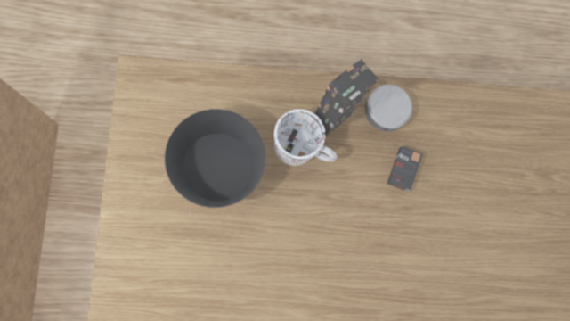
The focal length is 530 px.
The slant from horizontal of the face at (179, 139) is 77°.
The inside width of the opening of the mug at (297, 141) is 8 cm.
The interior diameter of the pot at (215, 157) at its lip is 17 cm.
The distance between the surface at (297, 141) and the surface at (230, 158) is 13 cm.
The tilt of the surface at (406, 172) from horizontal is 0°.
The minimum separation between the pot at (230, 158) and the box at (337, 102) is 11 cm.
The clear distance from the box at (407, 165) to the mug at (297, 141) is 11 cm.
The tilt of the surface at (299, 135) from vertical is 89°.
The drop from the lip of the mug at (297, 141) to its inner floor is 9 cm.
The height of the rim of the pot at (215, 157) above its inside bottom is 9 cm.
